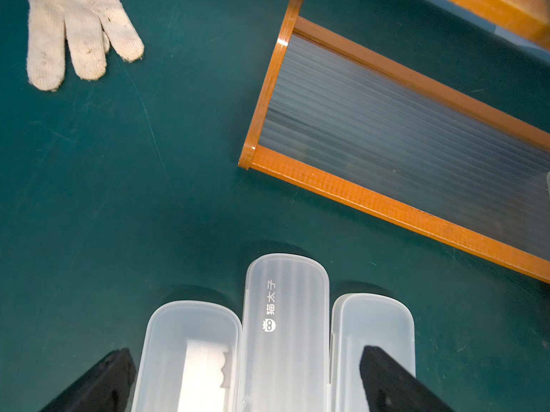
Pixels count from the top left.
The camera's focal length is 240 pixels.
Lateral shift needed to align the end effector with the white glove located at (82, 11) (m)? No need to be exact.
0.16 to the left

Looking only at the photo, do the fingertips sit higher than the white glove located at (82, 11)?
no

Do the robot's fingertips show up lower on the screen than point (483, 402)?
no

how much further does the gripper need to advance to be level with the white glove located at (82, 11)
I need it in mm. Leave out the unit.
227

